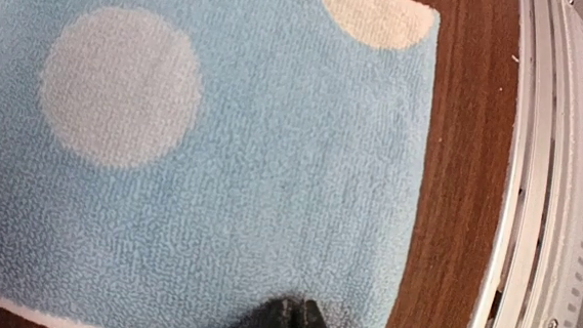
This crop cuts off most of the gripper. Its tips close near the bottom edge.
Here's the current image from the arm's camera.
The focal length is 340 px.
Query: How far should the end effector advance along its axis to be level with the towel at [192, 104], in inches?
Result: 0.8
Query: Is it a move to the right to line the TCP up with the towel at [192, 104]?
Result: No.
